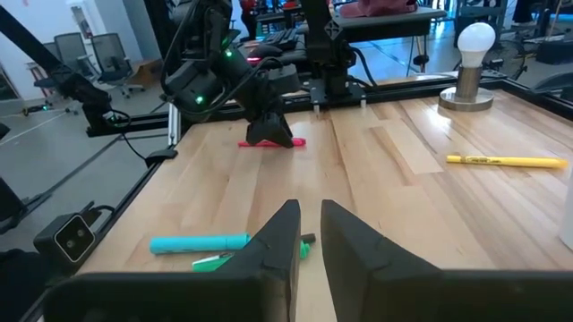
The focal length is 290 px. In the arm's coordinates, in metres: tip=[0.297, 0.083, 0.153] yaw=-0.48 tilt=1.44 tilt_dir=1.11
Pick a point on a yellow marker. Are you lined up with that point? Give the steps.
Yellow marker: pixel (540, 162)
Where the gripper would land if it went straight down: below the image
Offset right in the image: about 0.309 m
Offset up in the image: about 0.250 m
Image right, in the arm's axes = (cos(yaw), sin(yaw)) = (cos(-0.48), sin(-0.48)) = (0.887, -0.462)
Image up, in the arm's axes = (-sin(yaw), cos(yaw)) = (0.462, 0.887)
Move = offset right * image right + offset up * image up = 0.309 * (0.887, -0.462) + 0.250 * (0.462, 0.887) = (0.390, 0.079) m
New position = tip + move = (0.297, 0.083) + (0.390, 0.079) = (0.687, 0.162) m
Distance to move = sqrt(0.390^2 + 0.079^2) = 0.398 m
Lined up (within 0.02 m)? 0.398 >= 0.02, so no
